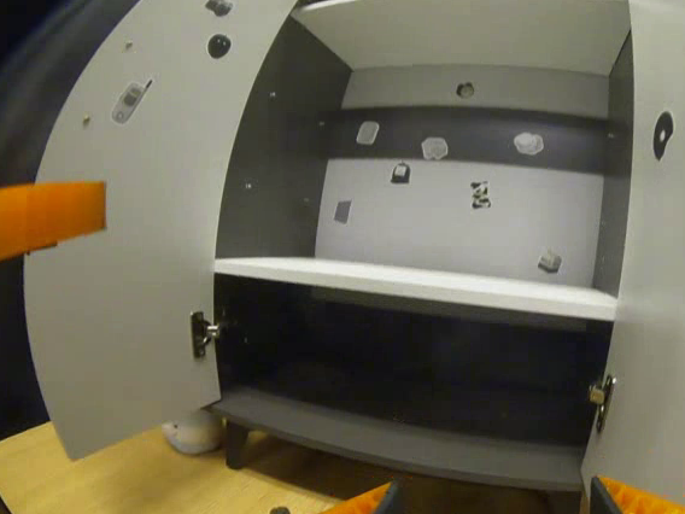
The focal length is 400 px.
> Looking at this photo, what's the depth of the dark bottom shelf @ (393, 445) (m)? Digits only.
0.395
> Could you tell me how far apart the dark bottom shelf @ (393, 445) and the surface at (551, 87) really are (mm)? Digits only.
716
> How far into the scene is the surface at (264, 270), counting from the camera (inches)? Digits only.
18.6
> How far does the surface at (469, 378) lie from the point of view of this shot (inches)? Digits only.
23.4
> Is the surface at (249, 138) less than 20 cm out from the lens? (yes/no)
no
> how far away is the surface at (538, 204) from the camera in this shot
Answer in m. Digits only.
0.618
